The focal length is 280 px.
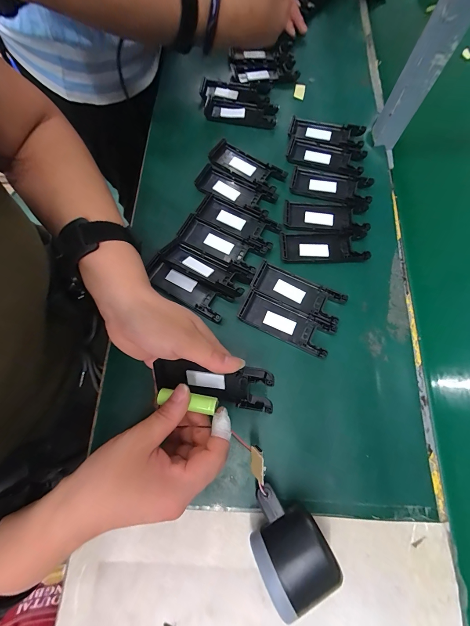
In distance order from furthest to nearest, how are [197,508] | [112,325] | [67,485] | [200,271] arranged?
[200,271]
[197,508]
[112,325]
[67,485]

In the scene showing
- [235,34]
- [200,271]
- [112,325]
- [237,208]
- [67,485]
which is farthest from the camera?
[235,34]

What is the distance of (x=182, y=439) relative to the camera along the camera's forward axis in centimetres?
23.2

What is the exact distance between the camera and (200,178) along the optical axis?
36.6 centimetres

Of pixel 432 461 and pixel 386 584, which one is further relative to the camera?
pixel 432 461

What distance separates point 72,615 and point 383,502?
286 millimetres

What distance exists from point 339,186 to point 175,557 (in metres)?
0.447

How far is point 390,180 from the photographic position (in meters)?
0.391

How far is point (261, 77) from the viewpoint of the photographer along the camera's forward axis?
0.443 m

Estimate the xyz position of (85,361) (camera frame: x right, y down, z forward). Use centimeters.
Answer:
(-16.9, 5.4, 31.6)

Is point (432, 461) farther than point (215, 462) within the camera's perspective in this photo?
Yes

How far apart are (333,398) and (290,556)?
0.138 meters

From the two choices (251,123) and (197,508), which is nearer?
(197,508)

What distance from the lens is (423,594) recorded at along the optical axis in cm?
24.0

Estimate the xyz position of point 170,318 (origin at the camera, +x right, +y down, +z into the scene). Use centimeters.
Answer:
(-5.0, 0.5, 21.4)

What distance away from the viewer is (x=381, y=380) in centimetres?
29.8

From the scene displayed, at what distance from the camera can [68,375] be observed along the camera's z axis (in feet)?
1.005

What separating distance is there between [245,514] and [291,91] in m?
0.565

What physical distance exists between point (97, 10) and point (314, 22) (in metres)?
0.400

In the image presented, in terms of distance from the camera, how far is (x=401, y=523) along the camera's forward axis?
0.258 metres

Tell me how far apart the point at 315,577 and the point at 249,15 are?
60.5cm

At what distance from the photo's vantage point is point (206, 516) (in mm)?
259

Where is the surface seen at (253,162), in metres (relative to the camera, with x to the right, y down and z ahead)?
(0.025, -0.206, 0.380)
